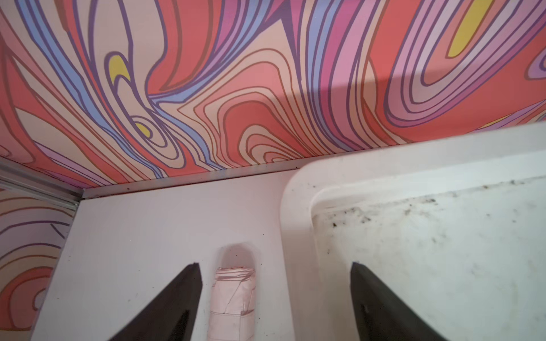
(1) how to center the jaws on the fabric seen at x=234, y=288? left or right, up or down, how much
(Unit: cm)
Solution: 5.9 centimetres to the left, 18.5 centimetres down
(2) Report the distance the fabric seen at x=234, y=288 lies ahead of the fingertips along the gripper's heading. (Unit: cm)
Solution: 11.2 centimetres
